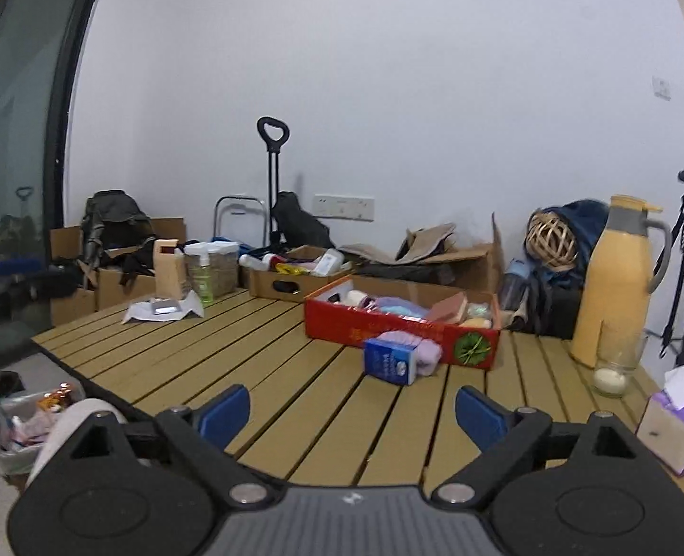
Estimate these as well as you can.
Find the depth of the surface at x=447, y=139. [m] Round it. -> 1.18 meters, roughly.
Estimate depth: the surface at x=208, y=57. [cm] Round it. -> 145 centimeters or so.
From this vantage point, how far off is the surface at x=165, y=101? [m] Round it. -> Depth: 1.59 meters.
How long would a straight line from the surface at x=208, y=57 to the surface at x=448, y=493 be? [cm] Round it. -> About 195 centimeters, straight-line.
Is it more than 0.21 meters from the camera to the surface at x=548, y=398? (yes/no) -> Yes
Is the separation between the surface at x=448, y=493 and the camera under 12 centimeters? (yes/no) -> Yes
